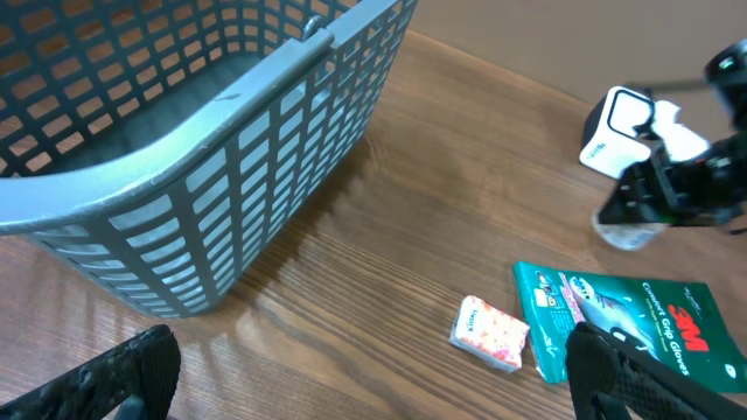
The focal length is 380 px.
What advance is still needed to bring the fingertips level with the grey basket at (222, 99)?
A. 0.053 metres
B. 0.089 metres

B

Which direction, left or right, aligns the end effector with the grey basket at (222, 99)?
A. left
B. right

A

